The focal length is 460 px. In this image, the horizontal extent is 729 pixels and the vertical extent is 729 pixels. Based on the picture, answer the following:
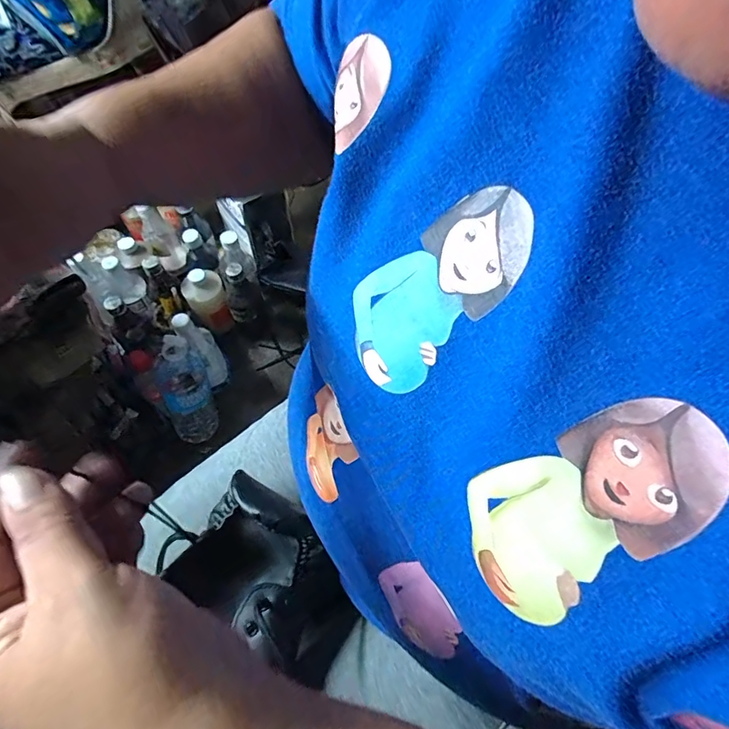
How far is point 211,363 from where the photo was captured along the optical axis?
0.85 metres

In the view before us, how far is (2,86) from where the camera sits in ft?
2.45

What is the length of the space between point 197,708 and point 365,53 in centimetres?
24.1

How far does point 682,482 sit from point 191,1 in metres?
1.74

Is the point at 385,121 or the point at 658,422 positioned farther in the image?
the point at 385,121

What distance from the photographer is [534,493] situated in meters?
0.16

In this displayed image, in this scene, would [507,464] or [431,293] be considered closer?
[507,464]

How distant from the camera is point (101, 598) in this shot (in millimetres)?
141

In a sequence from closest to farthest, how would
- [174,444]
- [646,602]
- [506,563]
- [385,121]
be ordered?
1. [646,602]
2. [506,563]
3. [385,121]
4. [174,444]

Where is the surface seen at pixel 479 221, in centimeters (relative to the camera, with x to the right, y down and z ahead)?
(4.3, -5.4, 17.4)

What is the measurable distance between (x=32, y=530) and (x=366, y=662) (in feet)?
0.91

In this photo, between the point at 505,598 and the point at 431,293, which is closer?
the point at 505,598

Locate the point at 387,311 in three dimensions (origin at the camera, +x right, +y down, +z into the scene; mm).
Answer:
(10, -23, 196)

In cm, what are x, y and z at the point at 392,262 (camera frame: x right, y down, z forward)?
(1.2, -4.3, 19.5)

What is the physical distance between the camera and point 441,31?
0.17 m

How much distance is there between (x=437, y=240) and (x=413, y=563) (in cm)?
15.9

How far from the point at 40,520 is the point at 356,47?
0.717 ft

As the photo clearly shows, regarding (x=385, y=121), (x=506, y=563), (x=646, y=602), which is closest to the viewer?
(x=646, y=602)

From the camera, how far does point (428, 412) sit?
18.8 centimetres

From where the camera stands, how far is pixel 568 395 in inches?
5.96

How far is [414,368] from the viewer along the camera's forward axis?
0.629 ft

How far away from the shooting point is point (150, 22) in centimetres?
84.4

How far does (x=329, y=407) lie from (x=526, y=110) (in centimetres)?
16.5
